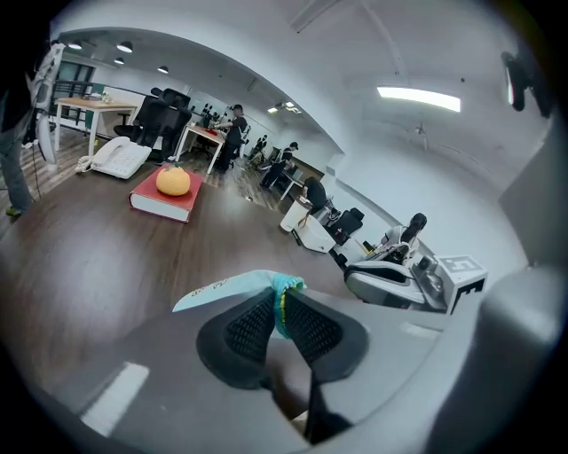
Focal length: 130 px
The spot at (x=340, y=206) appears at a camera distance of 318 centimeters.
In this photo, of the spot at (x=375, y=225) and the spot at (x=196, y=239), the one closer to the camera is the spot at (x=196, y=239).
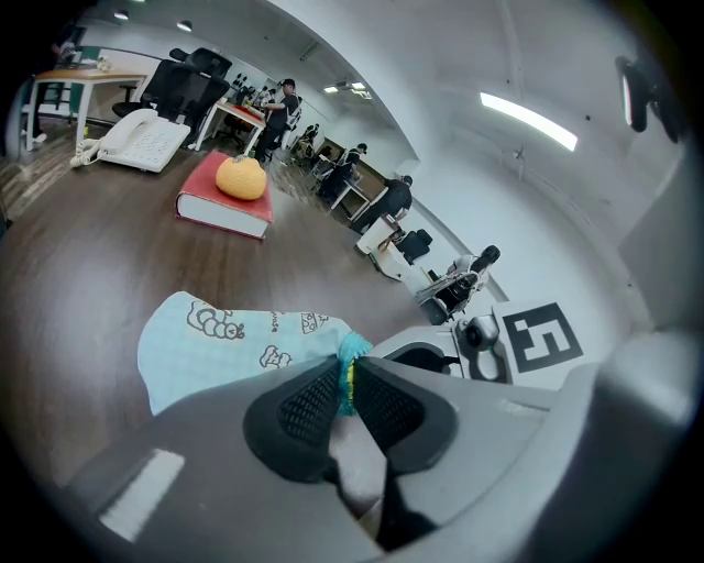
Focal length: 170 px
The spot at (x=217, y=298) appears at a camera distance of 18 centimeters.
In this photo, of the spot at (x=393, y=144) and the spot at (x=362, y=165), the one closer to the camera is the spot at (x=393, y=144).
